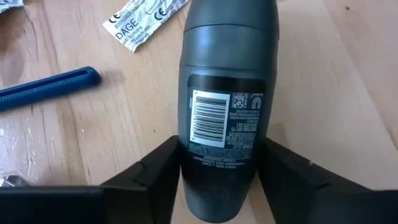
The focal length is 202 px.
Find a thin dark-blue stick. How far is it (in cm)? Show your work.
Position in the image: (46, 87)
Edge pixels: (46, 77), (51, 98)
Size in the image = √((51 - 46)² + (98 - 77)²) = 22 px
Real size ≈ 1.2 cm
Depth = focal length × real size / size in the image = 202 × 1.2 / 22 = 11.0 cm
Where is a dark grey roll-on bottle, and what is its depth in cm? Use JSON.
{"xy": [227, 93], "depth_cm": 7.8}
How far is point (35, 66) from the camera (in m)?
0.125
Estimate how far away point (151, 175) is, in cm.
6.6
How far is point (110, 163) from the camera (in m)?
0.111
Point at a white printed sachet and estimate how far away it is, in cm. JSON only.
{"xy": [146, 22], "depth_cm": 12.4}
